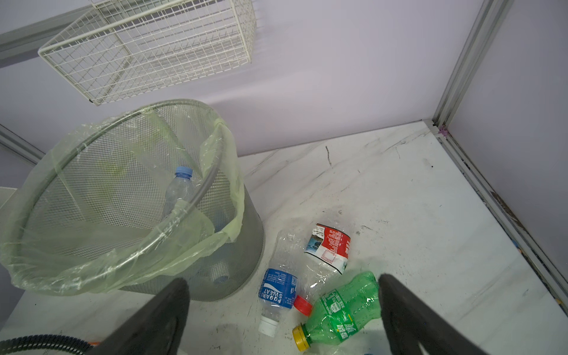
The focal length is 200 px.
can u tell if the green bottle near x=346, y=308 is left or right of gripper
right

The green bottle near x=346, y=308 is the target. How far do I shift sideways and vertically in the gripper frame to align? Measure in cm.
9.9 cm to the right; 22.0 cm down

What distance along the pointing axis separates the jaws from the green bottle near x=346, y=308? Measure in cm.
about 12.4 cm

